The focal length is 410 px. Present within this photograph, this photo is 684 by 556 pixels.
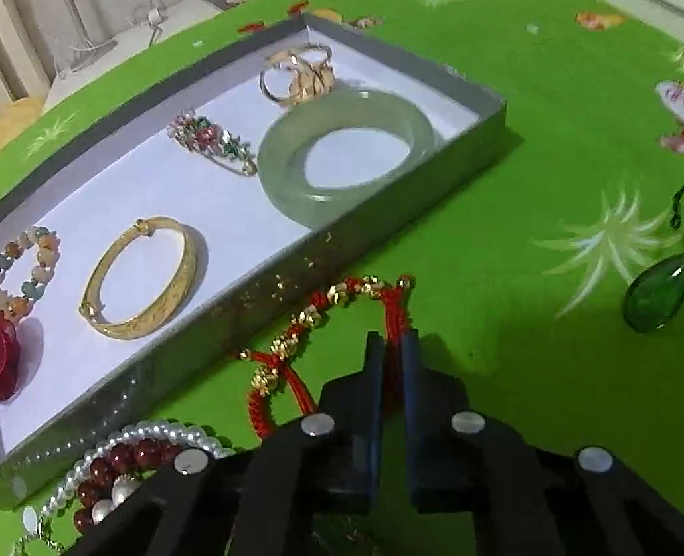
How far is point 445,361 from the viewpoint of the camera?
130 millimetres

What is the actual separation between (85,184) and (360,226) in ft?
0.63

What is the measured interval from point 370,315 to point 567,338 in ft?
0.23

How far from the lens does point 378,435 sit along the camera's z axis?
0.271 feet

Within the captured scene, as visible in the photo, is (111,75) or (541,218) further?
(111,75)

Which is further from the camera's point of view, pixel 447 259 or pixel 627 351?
pixel 447 259

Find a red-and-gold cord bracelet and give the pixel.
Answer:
(284, 345)

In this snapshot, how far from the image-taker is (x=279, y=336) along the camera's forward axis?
14.2cm

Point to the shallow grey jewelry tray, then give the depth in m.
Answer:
[395,198], 0.142 m

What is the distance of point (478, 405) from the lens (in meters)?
0.12

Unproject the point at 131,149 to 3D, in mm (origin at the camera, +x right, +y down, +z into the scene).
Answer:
(-136, -78, 227)

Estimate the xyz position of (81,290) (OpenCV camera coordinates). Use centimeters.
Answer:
(-12.9, 0.9, 17.3)

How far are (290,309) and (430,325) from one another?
5.0 centimetres

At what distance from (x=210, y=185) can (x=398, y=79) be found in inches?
4.49

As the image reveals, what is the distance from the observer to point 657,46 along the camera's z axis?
0.717ft

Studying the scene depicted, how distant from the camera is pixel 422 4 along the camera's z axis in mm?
291

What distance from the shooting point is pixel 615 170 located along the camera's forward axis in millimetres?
158

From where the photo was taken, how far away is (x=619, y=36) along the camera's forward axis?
0.23m

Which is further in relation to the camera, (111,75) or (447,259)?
(111,75)
